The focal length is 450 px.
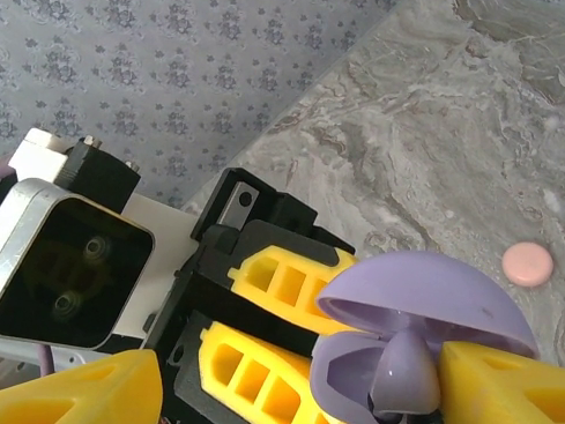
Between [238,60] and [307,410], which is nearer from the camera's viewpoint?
[307,410]

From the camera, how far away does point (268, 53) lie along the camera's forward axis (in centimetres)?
79.2

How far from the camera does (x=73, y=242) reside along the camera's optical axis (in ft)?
0.42

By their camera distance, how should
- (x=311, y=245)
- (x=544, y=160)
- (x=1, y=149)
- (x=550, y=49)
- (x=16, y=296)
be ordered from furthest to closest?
(x=1, y=149) → (x=550, y=49) → (x=544, y=160) → (x=311, y=245) → (x=16, y=296)

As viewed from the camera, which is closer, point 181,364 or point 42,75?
point 181,364

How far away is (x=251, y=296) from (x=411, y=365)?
65 mm

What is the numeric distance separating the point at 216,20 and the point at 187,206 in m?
0.32

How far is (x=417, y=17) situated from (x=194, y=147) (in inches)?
17.88

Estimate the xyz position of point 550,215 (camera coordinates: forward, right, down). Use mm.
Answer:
(504, 305, 4)

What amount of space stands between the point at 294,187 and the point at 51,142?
22.32 inches

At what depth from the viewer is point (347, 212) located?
0.64 m

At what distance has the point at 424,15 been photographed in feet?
2.48

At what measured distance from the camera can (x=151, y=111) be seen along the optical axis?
0.74 metres

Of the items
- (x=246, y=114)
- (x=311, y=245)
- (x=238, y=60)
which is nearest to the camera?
(x=311, y=245)

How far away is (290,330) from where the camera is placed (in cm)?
17.0

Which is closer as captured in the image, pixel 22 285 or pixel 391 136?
pixel 22 285

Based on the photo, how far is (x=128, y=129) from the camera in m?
0.74

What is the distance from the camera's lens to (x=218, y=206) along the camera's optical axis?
0.18 metres

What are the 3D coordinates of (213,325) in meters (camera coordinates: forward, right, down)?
(0.146, -0.022, 0.036)

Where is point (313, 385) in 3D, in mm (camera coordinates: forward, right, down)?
(107, 7, 41)

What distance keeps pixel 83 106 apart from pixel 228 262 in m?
0.62

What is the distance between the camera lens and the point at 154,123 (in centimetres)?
75.6

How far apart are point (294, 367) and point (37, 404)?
7.0 centimetres
